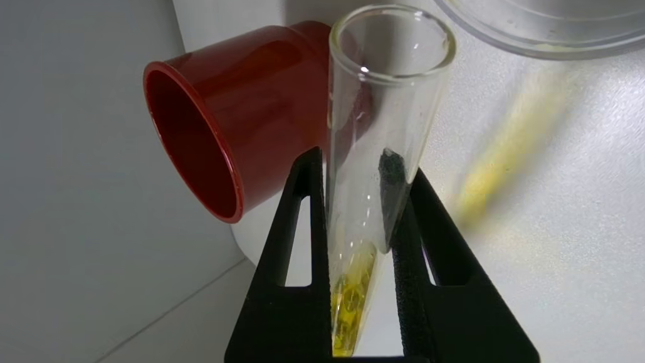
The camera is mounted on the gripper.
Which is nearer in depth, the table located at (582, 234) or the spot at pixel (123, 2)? the table located at (582, 234)
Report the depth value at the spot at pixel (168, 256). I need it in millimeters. 481 millimeters
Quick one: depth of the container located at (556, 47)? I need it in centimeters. 9.9 centimeters
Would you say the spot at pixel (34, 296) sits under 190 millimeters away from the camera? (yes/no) no
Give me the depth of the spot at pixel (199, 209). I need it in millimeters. 479 millimeters
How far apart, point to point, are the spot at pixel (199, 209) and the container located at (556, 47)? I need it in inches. 17.2 inches
